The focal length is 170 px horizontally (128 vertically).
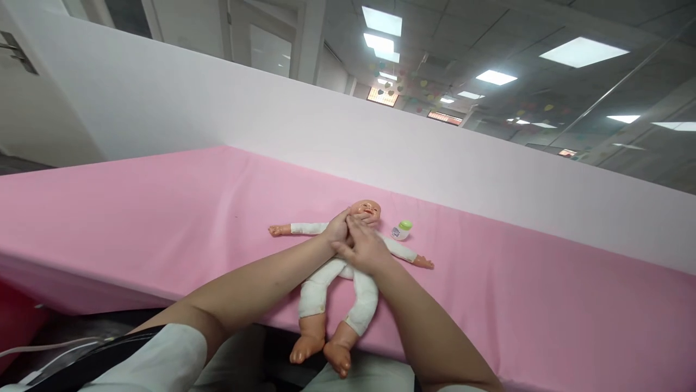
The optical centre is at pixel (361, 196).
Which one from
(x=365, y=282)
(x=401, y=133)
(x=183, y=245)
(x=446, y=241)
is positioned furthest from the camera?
(x=401, y=133)

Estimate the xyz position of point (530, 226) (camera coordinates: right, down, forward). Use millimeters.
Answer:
(1001, 233, 1000)

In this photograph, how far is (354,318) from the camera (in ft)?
0.97

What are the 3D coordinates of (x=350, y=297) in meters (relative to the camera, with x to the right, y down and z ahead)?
(-0.022, 0.291, 0.372)

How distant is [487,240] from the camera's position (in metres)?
0.75

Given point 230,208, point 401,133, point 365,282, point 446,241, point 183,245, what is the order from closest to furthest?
point 365,282 → point 183,245 → point 230,208 → point 446,241 → point 401,133

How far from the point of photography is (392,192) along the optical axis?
98.1 cm

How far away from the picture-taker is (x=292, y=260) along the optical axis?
32.2cm

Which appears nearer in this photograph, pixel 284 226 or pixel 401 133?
pixel 284 226

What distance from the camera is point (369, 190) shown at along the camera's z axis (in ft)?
2.98

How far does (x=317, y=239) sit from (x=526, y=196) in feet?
3.71

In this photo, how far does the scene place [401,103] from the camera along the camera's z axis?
7.25 meters

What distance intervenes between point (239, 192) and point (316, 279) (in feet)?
1.63

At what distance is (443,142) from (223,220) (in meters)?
0.93

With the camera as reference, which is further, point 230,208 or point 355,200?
point 355,200

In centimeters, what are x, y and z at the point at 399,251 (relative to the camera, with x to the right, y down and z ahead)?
(11.7, 21.6, 50.8)

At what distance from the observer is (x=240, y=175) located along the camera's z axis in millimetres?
709

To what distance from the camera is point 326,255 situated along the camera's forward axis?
364mm

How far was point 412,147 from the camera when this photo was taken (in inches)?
32.17

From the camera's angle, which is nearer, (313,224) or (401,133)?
(313,224)

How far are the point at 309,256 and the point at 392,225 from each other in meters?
0.41

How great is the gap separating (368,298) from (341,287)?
0.09 m

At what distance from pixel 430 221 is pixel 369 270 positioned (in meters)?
0.57
